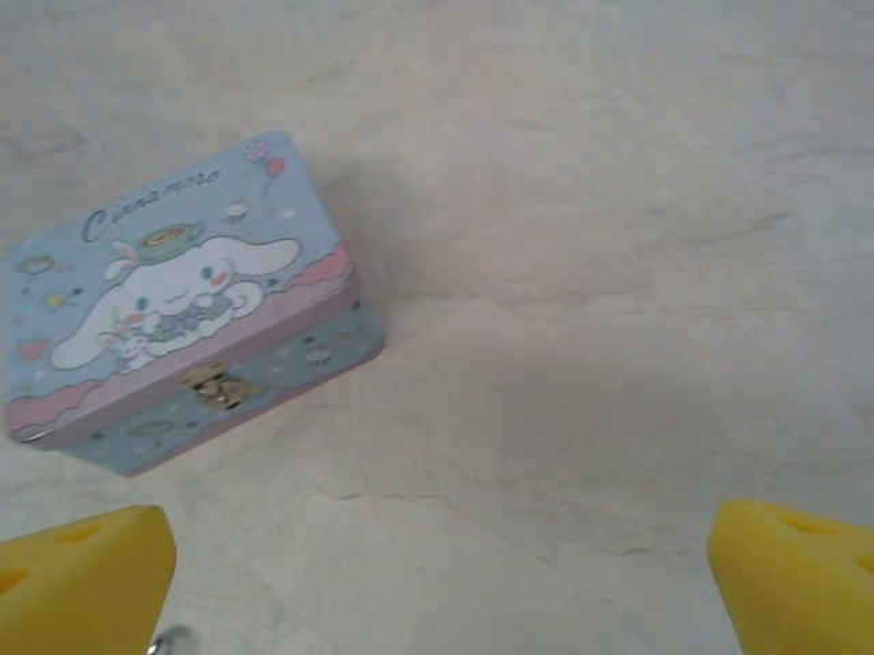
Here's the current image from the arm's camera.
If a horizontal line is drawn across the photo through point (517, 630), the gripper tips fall above it.
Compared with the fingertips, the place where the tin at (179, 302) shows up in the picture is higher.
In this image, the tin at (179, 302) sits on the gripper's left.
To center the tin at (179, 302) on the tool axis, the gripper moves 12.4 centimetres left and 3.0 centimetres down.
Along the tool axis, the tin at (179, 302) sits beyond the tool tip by 16.9 centimetres.
